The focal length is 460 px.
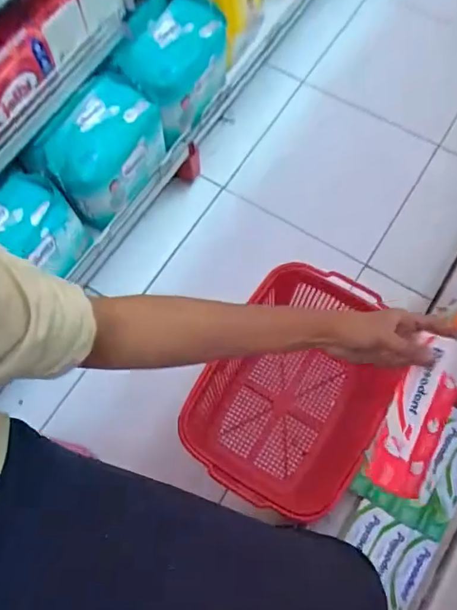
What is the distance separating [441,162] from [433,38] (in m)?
0.352

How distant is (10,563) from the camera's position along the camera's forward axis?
464 millimetres

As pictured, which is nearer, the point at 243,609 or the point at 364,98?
the point at 243,609

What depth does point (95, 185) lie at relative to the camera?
2.662ft

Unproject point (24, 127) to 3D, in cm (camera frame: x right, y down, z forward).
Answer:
(-33.7, -29.2, 78.0)

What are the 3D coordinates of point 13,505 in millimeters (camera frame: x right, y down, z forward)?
(-229, 213, 472)

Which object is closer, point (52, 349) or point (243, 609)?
point (52, 349)

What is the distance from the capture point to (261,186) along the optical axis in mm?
1426

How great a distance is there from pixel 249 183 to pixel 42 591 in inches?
45.81

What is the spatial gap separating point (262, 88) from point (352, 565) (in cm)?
114.2

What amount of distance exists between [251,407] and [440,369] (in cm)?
55.9

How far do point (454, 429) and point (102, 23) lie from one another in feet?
2.987

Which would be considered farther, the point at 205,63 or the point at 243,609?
the point at 205,63

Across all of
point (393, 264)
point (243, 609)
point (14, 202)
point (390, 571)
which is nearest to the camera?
point (243, 609)

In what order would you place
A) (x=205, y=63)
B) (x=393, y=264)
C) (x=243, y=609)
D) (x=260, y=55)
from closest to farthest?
1. (x=243, y=609)
2. (x=205, y=63)
3. (x=260, y=55)
4. (x=393, y=264)

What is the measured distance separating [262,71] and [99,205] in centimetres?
65.1

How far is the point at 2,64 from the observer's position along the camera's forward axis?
668mm

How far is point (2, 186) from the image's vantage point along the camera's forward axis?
0.815 meters

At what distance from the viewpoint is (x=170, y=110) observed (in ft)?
3.015

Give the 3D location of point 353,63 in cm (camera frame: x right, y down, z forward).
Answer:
(35.6, -68.6, 139.1)

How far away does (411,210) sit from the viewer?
52.95 inches

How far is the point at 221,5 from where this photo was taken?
38.73 inches

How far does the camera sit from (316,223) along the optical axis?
5.078 ft
